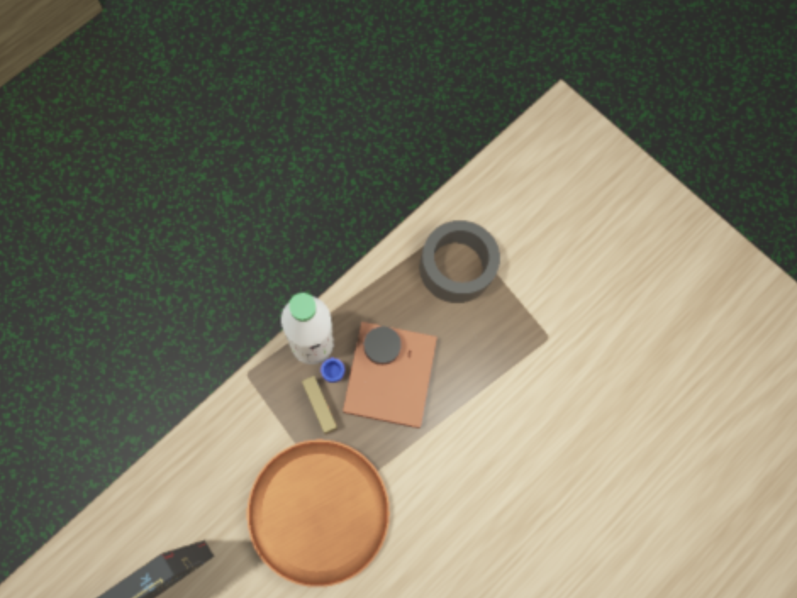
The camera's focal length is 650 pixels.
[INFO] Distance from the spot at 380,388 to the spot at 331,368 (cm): 7.6
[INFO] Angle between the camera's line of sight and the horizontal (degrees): 73
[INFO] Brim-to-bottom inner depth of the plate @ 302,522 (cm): 1.2
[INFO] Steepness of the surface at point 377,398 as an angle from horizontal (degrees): 0
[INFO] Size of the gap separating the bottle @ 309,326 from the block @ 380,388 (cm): 3.3
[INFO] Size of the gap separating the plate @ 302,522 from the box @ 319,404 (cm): 0.8
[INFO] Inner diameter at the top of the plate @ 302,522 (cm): 18.0
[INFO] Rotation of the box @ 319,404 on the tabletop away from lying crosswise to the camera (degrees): 65
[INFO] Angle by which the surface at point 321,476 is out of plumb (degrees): 90
